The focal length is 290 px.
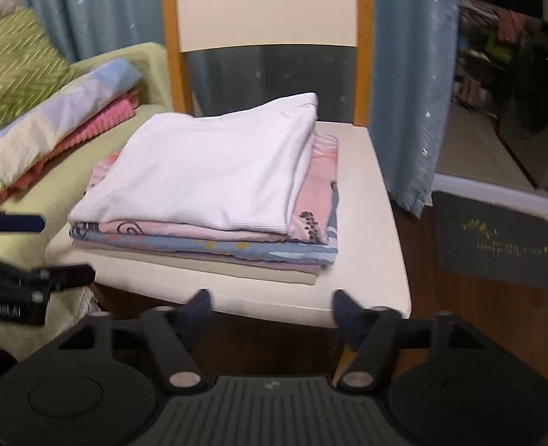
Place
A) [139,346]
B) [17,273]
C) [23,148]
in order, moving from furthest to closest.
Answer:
1. [23,148]
2. [17,273]
3. [139,346]

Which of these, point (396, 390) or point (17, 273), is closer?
point (396, 390)

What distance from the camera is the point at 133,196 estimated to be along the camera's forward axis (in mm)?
248

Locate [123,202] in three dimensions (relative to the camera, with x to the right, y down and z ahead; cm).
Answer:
(-13.9, -1.9, 24.9)

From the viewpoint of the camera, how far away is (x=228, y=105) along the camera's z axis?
818 millimetres

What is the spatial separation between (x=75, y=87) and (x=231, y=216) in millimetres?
606

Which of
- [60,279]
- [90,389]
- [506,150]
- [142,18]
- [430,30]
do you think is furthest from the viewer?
[506,150]

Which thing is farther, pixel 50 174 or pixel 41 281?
pixel 50 174

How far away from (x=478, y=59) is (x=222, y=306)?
2386 millimetres

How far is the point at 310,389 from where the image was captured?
0.178ft

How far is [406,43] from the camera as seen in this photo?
59.9 cm

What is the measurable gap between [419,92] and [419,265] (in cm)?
47.2

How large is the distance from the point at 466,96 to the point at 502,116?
535mm

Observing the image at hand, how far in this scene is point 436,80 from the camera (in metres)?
0.587

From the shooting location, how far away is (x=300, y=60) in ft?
2.310

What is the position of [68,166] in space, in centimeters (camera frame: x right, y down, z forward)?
(-41.0, -11.3, 48.4)

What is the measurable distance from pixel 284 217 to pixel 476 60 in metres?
2.343

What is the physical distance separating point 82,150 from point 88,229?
381 mm

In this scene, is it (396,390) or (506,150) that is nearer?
(396,390)

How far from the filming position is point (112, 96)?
0.581 m

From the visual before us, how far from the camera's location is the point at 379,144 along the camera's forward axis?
2.813 feet

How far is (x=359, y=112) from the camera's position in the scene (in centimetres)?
48.1

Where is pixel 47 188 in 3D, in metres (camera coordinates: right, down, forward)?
(-0.423, -0.065, 0.434)
